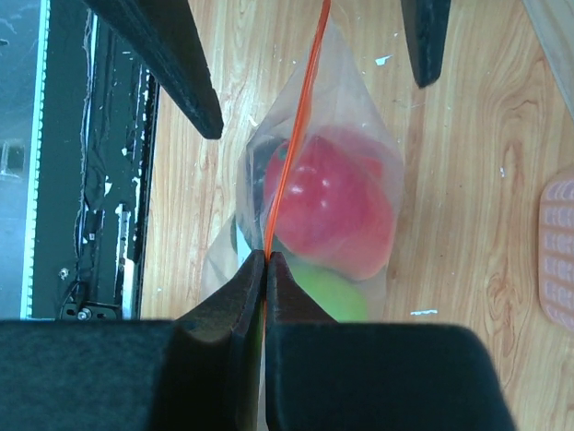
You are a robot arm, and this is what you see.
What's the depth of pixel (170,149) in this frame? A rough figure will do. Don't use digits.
fifteen inches
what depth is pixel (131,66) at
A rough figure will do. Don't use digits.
fifteen inches
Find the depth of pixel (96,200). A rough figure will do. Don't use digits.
fifteen inches
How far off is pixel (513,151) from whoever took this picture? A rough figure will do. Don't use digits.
fourteen inches
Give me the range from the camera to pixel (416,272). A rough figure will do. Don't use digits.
fourteen inches
